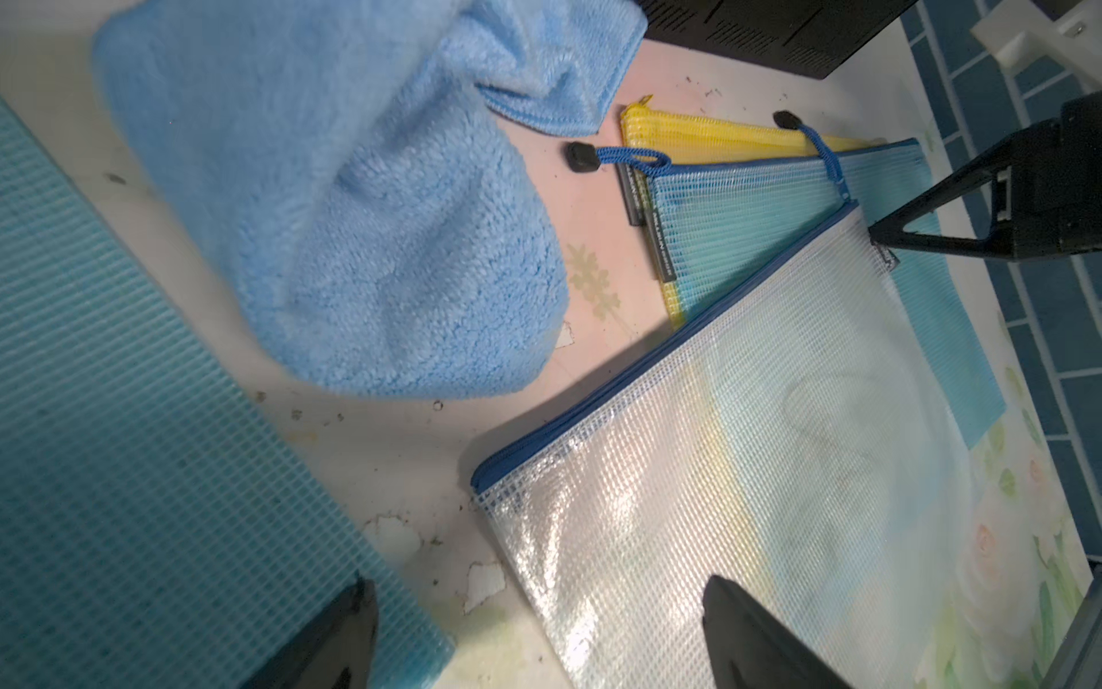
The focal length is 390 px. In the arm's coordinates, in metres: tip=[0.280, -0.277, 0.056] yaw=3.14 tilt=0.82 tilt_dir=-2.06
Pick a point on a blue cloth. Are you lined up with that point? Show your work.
Blue cloth: pixel (311, 132)
Where the gripper would land, going straight down: (483, 553)
Error right in the image ≈ -0.059 m
Error up in the image ≈ 0.095 m
Image right, in the arm's axes = (cos(yaw), sin(yaw)) = (cos(3.14), sin(3.14)) = (-1.000, 0.002)
Image up, in the arm's axes = (-sin(yaw), cos(yaw)) = (-0.002, -1.000)
Move = error right · image right + error up · image up = -0.059 · (-1.000, 0.002) + 0.095 · (-0.002, -1.000) = (0.059, -0.095) m
New position = tip + move = (0.280, -0.277) + (0.059, -0.095) = (0.339, -0.372) m
Length of the move = √(0.059² + (-0.095)²) = 0.112 m
Lined up (within 0.02 m)? 0.112 ≥ 0.02, so no
